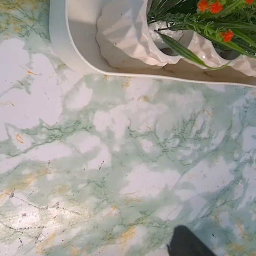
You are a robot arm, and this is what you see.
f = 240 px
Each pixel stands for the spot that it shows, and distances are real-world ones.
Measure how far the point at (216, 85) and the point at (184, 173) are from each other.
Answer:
151 millimetres
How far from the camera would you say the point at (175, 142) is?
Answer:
409 millimetres
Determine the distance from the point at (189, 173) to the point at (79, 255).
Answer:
218 millimetres
